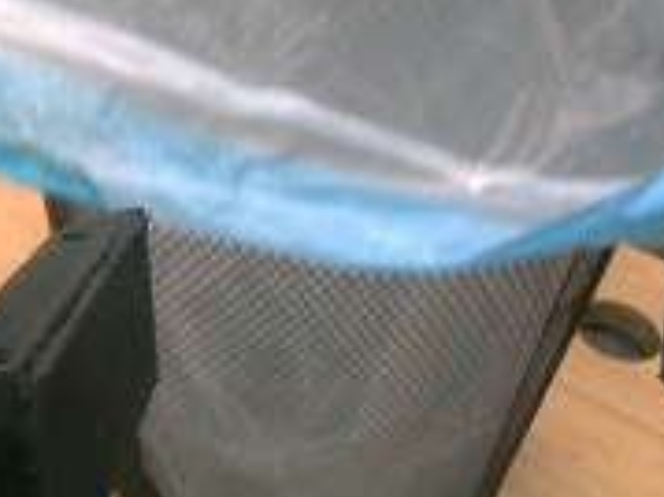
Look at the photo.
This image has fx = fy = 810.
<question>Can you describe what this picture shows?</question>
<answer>A close view of a dark mesh bin with a translucent and blue plastic liner over its rim, on a light wooden surface with a black gripper part at the left.</answer>
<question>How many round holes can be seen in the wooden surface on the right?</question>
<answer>There is one round hole.</answer>
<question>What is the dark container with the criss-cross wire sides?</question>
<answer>A mesh bin</answer>
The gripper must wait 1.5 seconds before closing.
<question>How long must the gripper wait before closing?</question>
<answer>1.5 seconds</answer>
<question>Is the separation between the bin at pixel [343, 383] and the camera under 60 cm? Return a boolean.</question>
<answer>True</answer>
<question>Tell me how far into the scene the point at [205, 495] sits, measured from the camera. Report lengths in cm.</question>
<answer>~28.9 cm</answer>
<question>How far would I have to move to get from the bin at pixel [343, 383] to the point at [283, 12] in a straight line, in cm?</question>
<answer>~13.0 cm</answer>
